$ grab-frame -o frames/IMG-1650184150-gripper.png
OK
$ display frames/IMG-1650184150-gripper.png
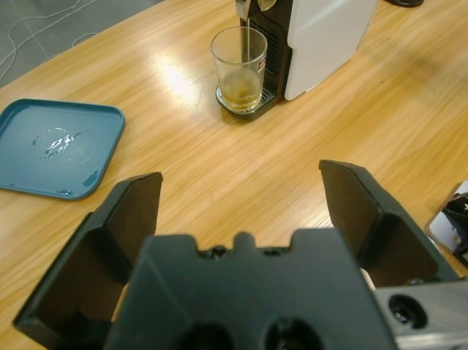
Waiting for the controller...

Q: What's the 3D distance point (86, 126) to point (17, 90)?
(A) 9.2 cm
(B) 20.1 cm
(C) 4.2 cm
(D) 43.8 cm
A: (B) 20.1 cm
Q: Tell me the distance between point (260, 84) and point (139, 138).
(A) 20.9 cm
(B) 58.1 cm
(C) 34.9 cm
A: (A) 20.9 cm
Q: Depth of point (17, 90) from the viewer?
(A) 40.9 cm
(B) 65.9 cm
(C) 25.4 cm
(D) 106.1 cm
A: (A) 40.9 cm
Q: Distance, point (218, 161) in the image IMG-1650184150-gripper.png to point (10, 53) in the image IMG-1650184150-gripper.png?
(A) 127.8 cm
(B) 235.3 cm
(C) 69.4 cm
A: (B) 235.3 cm
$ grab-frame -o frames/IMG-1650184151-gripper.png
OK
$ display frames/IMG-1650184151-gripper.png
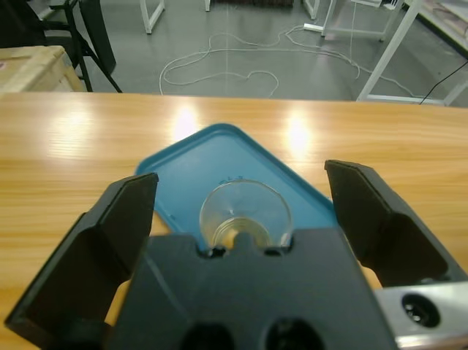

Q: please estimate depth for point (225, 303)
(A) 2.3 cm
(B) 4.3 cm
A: (B) 4.3 cm
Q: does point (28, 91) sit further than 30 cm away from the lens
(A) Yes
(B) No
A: (A) Yes
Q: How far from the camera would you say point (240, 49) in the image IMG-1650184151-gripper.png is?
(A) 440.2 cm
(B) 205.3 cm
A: (B) 205.3 cm
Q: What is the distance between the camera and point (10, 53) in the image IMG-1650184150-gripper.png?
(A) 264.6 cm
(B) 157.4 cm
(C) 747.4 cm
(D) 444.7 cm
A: (B) 157.4 cm
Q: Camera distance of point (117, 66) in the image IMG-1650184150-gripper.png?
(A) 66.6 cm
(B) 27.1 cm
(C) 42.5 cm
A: (C) 42.5 cm
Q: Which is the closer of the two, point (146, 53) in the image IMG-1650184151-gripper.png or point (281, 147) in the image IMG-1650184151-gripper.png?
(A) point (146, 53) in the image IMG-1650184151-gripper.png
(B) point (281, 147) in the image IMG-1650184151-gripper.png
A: (B) point (281, 147) in the image IMG-1650184151-gripper.png
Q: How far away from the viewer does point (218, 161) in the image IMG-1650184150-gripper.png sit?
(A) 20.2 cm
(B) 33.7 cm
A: (B) 33.7 cm
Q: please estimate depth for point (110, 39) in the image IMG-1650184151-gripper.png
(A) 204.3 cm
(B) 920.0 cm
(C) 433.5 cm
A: (A) 204.3 cm
